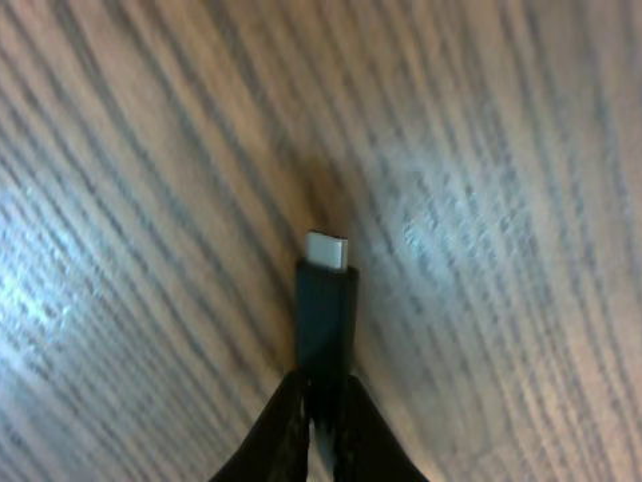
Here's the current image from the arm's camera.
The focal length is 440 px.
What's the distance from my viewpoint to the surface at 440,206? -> 0.088 m.
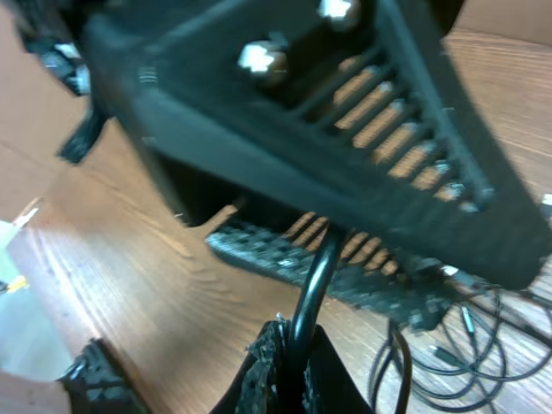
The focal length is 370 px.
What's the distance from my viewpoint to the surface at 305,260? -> 0.117 m.
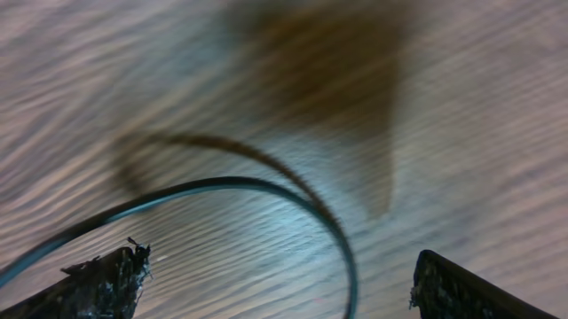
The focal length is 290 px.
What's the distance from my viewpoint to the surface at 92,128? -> 0.094 m.
